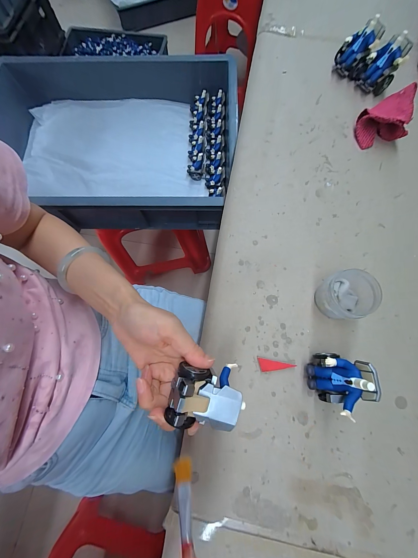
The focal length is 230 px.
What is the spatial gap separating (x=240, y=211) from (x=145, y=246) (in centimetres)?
89.9

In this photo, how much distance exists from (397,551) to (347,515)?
5.1 cm

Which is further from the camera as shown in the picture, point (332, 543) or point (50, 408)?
point (50, 408)

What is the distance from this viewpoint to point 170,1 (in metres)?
1.570

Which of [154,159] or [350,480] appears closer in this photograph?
[350,480]

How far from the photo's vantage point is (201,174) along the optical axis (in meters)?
0.590

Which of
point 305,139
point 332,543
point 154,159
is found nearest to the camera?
point 332,543

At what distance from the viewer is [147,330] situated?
0.204 m

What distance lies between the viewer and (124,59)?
0.578m

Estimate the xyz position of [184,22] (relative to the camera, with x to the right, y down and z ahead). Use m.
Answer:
(-0.181, -1.882, 1.669)

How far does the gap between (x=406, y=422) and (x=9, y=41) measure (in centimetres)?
157.5

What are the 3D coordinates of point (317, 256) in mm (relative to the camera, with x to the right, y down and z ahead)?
(143, -30, 300)

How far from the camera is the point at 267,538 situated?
0.723 ft

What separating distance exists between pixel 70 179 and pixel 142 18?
188.9cm

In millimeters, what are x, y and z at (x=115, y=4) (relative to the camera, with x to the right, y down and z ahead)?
(-679, -1997, 1652)

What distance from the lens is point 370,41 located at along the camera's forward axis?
34.2cm

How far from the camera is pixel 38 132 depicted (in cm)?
65.0

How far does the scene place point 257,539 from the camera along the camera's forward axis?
0.725ft

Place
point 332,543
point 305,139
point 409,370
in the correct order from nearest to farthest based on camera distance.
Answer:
point 332,543, point 409,370, point 305,139

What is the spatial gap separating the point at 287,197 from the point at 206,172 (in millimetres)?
344

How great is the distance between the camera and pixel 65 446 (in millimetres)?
297

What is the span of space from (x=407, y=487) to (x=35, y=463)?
416 millimetres
